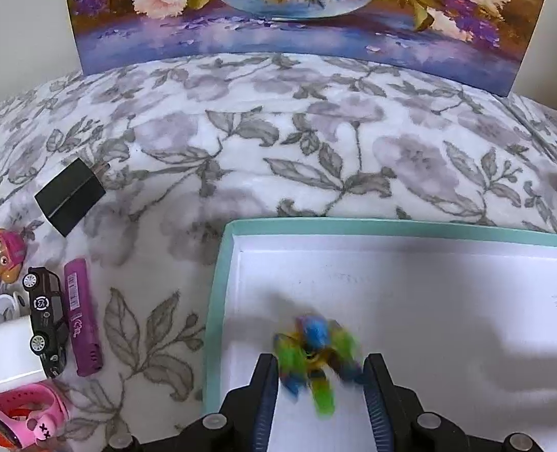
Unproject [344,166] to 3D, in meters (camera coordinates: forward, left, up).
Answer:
(0.230, -0.048, 0.046)

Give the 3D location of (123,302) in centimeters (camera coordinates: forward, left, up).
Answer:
(18.0, 10.0, -4.4)

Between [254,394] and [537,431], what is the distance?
0.615 ft

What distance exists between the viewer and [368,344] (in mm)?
156

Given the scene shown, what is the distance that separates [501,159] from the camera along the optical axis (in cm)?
23.2

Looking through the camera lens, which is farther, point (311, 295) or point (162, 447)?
point (311, 295)

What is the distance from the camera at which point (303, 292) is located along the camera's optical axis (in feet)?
0.573

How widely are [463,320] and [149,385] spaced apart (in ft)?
0.629

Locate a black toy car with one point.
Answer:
(46, 320)

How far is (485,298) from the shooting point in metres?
0.167

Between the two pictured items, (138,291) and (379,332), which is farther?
(138,291)

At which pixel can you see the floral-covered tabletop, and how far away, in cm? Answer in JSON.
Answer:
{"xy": [320, 162], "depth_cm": 23.2}

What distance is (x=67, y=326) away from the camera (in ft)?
0.534

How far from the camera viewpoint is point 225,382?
0.144 metres

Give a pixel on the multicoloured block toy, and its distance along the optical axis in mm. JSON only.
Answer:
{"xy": [315, 356], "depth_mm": 124}

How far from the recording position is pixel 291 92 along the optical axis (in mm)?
285

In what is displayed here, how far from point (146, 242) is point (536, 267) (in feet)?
0.934

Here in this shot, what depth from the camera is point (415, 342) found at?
0.155 metres

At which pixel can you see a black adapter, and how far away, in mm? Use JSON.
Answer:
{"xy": [69, 195], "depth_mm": 200}

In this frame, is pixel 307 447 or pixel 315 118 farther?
pixel 315 118

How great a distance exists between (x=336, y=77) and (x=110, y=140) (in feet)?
0.744

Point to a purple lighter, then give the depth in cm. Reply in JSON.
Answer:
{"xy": [82, 315], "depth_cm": 16.6}
